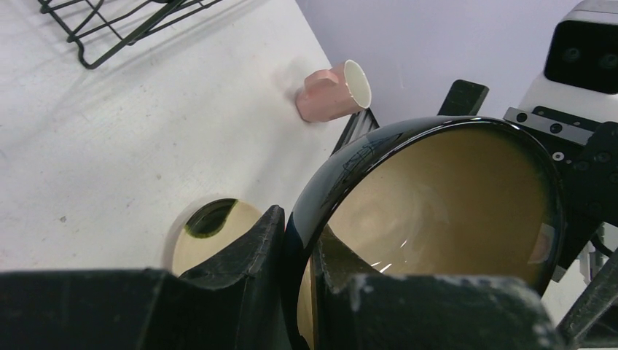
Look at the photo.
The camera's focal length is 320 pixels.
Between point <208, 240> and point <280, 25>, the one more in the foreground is point <208, 240>.
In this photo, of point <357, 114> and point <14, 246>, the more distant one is point <357, 114>.
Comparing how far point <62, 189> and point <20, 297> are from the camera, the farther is point <62, 189>.
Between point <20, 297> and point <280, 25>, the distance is 61 centimetres.
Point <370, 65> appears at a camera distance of 72 centimetres.
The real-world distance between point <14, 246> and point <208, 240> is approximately 17 centimetres.
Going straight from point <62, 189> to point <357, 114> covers 61 centimetres.
